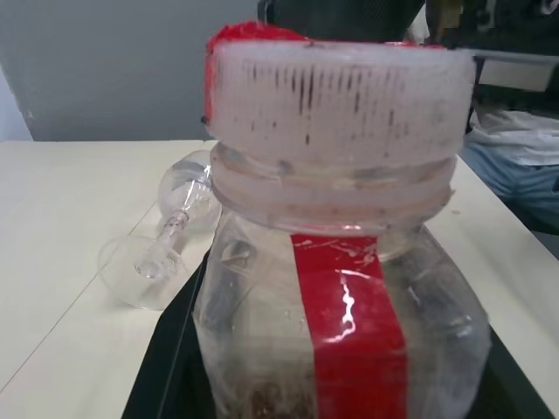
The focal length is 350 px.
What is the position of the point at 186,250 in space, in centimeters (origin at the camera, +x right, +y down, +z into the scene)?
(-9.2, 4.0, 33.2)

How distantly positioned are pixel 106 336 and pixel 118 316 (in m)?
0.020

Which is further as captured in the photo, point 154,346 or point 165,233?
point 165,233

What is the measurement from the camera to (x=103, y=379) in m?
0.231

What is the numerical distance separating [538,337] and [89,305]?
0.354 meters

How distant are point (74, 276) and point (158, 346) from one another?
12.27 inches

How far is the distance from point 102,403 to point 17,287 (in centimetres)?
17.0

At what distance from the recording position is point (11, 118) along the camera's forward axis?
2.295 ft

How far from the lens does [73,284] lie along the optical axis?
1.020ft

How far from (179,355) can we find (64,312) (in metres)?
0.284

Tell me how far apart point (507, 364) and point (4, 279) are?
0.403 metres

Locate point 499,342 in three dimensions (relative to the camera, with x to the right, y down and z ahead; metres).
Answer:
(0.044, 0.027, 0.068)

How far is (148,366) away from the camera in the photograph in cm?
6.0

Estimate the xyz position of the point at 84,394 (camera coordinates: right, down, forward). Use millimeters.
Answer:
(-130, 122, 222)

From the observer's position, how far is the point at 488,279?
302 millimetres

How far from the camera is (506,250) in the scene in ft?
1.099

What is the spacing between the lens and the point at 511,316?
0.268m

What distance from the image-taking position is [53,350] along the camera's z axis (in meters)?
0.252

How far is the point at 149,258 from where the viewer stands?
31.9 centimetres
